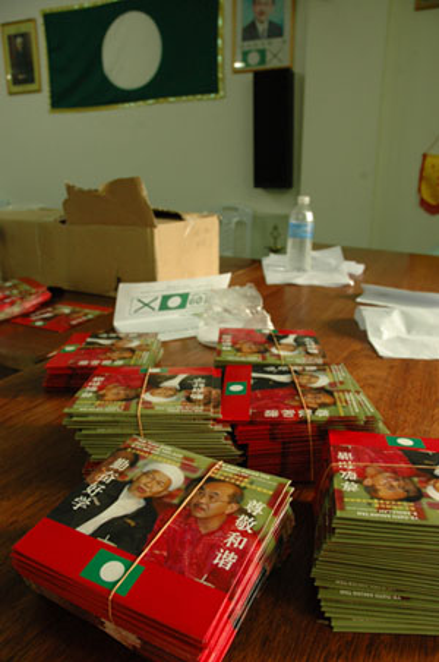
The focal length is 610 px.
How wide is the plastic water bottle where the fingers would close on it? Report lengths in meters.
about 0.06m
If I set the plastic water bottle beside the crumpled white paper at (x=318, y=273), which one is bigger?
the crumpled white paper
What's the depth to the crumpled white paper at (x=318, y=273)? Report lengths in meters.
about 1.64m
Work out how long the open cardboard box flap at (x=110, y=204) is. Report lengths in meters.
about 0.19m
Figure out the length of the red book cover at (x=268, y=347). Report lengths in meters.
about 0.18m
